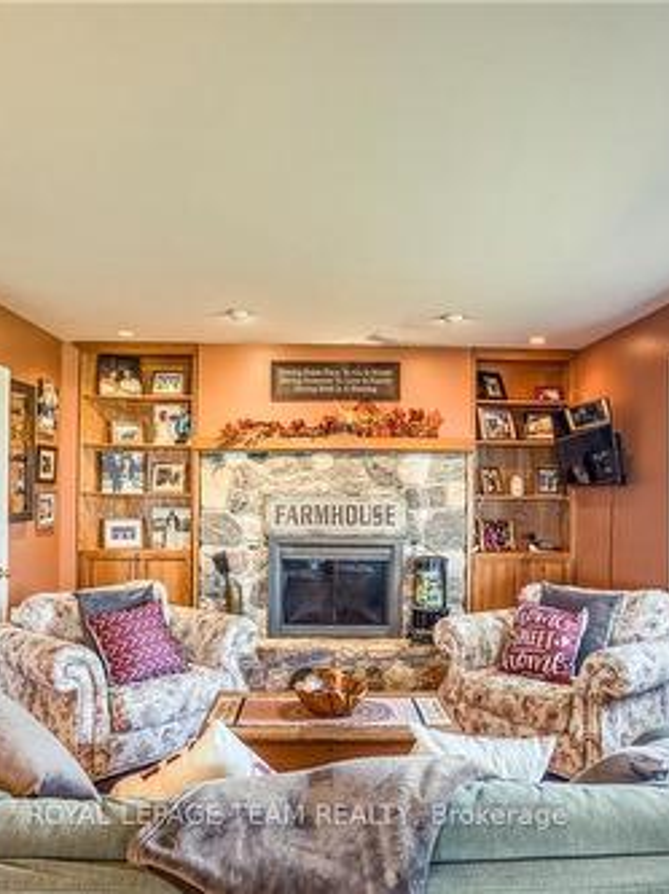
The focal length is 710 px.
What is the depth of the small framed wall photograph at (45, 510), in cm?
496.5
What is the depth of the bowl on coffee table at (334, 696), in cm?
290.0
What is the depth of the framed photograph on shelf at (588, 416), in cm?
479.3
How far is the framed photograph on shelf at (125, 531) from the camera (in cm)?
541.4
